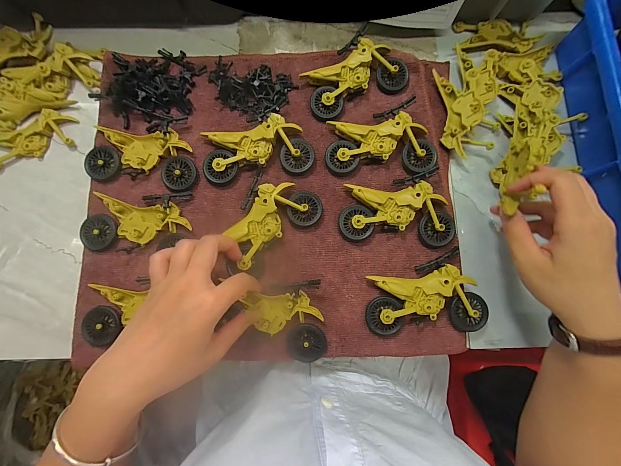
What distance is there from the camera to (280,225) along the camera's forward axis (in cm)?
27.9

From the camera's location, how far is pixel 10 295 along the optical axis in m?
0.28

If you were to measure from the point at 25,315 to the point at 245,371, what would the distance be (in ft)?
0.78

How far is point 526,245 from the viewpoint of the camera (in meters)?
0.23

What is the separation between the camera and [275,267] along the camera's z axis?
283mm

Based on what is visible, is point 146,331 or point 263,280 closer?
point 146,331

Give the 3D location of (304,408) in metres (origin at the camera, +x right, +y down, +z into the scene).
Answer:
(-0.005, 0.153, 0.235)

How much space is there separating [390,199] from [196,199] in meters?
0.21

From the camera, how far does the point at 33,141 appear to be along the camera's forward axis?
0.30m

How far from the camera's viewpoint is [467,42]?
0.32 m

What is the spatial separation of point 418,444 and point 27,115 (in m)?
0.50

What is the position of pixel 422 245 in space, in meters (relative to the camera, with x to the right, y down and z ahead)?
(0.120, 0.014, 0.289)

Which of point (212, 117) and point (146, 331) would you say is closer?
point (146, 331)

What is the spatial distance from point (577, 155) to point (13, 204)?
0.63 meters

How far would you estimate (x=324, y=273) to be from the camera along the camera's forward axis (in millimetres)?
282

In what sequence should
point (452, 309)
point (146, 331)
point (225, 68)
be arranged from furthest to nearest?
point (225, 68) → point (452, 309) → point (146, 331)

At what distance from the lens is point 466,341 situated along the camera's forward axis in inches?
11.06

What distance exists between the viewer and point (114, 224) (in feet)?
0.92

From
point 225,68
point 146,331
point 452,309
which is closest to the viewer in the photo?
point 146,331

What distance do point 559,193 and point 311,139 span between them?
0.736ft

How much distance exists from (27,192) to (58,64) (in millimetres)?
144

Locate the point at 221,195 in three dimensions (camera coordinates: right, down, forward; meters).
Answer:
(-0.097, -0.041, 0.294)

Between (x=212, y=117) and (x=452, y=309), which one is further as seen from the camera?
(x=212, y=117)
